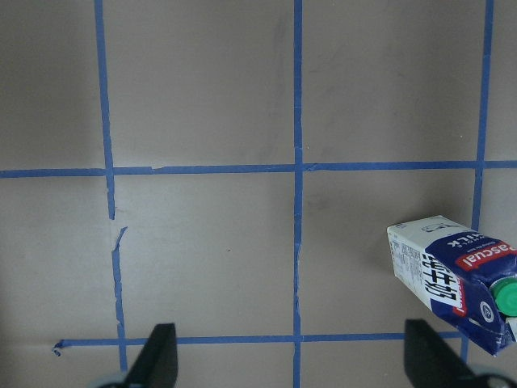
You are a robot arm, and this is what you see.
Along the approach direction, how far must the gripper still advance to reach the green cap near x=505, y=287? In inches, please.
6.1 in.
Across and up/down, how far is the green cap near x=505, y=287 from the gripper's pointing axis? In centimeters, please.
Right: 19.4 cm, then down: 3.6 cm.
